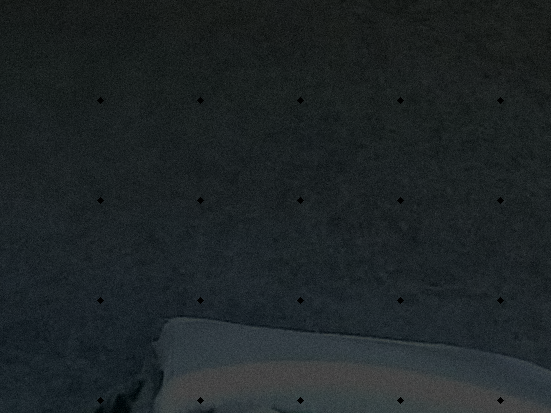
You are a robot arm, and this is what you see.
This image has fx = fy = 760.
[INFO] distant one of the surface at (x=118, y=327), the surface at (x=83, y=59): the surface at (x=83, y=59)
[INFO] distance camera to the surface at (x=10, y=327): 288 millimetres
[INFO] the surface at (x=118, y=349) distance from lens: 285 millimetres
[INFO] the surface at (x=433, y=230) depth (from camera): 325 millimetres
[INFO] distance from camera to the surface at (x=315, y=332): 294 millimetres
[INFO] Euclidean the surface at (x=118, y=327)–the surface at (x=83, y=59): 148 millimetres
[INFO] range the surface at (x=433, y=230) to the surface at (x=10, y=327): 177 millimetres
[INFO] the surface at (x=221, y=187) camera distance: 332 millimetres
